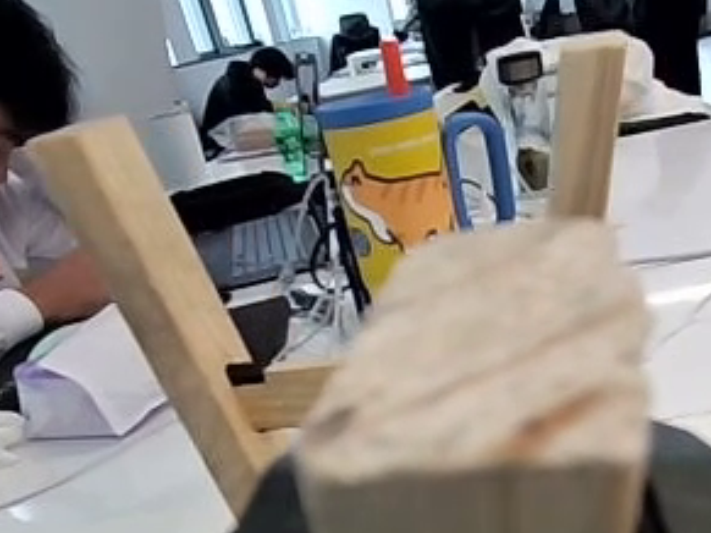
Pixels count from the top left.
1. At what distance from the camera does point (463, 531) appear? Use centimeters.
5.7 cm.
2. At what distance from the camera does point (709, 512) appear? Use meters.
0.058 m.
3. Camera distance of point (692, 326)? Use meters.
0.541 m.
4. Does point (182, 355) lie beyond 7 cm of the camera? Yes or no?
Yes.
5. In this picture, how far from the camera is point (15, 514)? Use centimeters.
53.2 cm.
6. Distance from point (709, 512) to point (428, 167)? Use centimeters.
48.6 cm.
